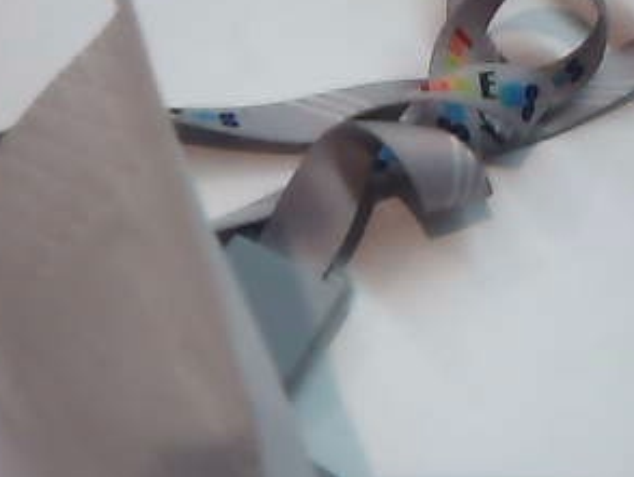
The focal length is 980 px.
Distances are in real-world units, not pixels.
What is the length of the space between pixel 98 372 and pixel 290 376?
34 millimetres

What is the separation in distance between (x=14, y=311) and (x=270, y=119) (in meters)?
0.06

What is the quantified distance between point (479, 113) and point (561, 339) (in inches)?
1.95

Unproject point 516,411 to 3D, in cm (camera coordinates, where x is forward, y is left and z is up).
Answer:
(18.9, -3.9, -3.4)

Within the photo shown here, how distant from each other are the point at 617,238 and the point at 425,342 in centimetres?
5.0

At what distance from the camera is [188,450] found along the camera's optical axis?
168mm

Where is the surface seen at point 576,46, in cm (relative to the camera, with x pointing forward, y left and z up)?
(21.9, -5.9, 4.4)

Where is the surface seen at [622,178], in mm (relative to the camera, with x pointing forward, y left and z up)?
(213, -68, 14)

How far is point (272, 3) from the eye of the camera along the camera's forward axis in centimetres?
22.6

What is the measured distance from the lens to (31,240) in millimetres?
192

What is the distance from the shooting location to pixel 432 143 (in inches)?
7.38

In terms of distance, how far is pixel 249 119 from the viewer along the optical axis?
208 millimetres

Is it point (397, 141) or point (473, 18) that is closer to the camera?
point (397, 141)

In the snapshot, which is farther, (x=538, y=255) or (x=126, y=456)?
(x=538, y=255)

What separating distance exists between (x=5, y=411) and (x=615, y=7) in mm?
162

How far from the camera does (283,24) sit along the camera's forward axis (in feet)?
0.73

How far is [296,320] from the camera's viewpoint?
18.5 centimetres

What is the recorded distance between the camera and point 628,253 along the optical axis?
0.673ft

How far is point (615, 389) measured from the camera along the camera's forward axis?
0.631 feet

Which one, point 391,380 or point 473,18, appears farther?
point 473,18
